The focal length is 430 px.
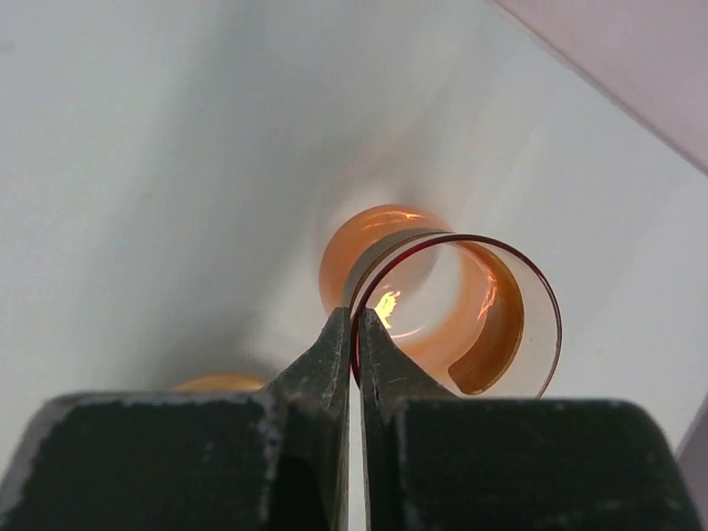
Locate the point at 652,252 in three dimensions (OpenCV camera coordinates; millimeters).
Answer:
(237, -12, 347)

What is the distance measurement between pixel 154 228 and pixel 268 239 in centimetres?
7.1

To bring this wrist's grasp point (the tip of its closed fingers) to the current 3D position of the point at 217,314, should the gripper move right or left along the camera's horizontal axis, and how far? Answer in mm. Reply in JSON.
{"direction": "left", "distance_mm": 92}

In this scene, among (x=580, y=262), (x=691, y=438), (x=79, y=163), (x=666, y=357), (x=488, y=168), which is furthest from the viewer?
(x=691, y=438)

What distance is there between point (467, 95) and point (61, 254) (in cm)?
28.5

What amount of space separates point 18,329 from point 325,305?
0.189m

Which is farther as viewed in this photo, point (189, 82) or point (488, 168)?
point (488, 168)

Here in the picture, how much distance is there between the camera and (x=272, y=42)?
27.3 cm

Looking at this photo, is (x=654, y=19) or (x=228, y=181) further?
(x=654, y=19)

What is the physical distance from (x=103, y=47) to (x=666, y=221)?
422 millimetres

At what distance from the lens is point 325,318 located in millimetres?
300

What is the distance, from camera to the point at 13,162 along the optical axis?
25.2 cm

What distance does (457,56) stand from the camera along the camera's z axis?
0.297 metres

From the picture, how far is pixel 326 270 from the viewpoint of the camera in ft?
0.956

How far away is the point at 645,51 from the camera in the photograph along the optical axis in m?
0.316

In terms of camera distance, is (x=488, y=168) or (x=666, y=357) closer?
(x=488, y=168)

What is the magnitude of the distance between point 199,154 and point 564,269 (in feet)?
0.905

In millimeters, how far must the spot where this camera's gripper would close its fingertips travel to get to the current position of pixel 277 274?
151

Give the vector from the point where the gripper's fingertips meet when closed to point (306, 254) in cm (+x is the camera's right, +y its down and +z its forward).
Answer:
(-3.4, -2.6, 14.3)

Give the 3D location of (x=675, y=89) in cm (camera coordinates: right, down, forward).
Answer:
(23.9, -13.5, 32.3)

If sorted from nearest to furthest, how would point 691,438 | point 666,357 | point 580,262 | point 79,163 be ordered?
point 79,163, point 580,262, point 666,357, point 691,438

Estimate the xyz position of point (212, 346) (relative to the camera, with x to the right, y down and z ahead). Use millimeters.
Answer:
(-97, 52, 286)

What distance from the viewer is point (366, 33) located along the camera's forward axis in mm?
283

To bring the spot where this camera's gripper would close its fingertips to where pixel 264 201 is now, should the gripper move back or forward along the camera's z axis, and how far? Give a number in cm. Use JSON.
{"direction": "forward", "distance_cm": 13.3}

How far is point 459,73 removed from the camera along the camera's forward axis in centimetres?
29.9

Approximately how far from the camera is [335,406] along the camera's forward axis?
0.239 feet

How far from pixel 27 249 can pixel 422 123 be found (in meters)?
0.262
